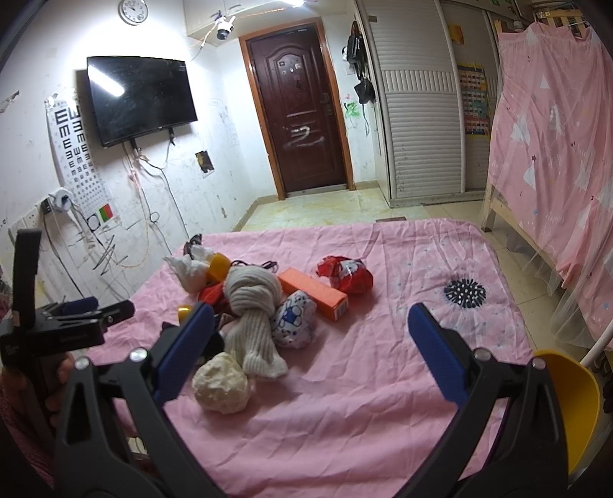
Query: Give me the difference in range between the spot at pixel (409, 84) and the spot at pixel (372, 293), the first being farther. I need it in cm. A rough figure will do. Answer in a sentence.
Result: The distance from the camera to the spot at pixel (409, 84) exceeds that to the spot at pixel (372, 293) by 120 cm.
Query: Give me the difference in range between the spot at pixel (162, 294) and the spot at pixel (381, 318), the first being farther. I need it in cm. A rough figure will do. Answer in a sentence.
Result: The distance from the camera to the spot at pixel (162, 294) exceeds that to the spot at pixel (381, 318) by 11 cm.
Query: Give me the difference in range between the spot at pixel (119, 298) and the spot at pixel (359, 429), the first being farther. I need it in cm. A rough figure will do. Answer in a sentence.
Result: The distance from the camera to the spot at pixel (119, 298) exceeds that to the spot at pixel (359, 429) by 71 cm.
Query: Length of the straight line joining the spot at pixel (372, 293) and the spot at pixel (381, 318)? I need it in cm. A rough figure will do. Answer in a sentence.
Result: The segment joining the spot at pixel (372, 293) and the spot at pixel (381, 318) has a length of 4 cm.
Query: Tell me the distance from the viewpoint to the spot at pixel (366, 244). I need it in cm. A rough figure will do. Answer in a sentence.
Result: The spot at pixel (366, 244) sits 34 cm from the camera.
